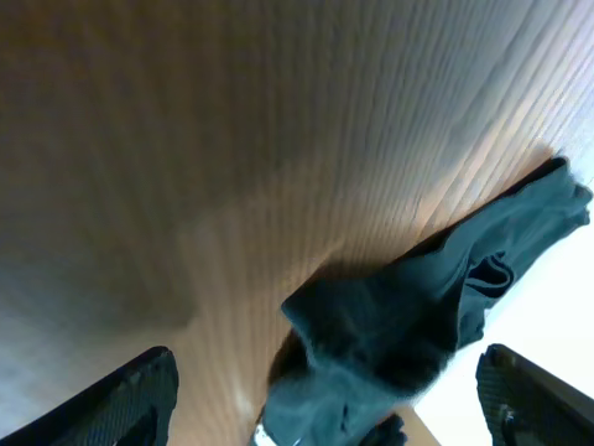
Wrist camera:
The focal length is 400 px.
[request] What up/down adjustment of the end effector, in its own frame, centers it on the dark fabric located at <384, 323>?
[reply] 28 millimetres down.
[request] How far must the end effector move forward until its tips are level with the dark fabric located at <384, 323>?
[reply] 48 millimetres.
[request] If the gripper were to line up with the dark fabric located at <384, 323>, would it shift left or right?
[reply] Right.
